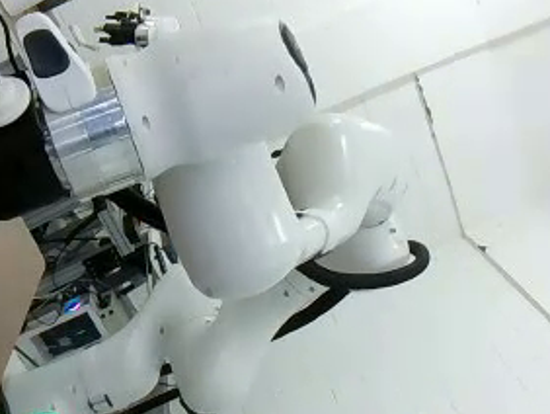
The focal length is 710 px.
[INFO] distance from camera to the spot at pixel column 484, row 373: 3.7m
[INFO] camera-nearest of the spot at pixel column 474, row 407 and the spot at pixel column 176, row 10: the spot at pixel column 474, row 407
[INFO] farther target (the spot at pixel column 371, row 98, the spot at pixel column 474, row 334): the spot at pixel column 371, row 98
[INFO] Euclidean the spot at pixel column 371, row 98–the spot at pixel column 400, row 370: 1.7m
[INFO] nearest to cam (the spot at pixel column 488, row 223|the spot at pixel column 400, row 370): the spot at pixel column 400, row 370
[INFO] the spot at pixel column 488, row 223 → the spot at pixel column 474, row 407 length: 1.8m
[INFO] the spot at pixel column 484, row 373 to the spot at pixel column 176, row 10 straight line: 2.8m
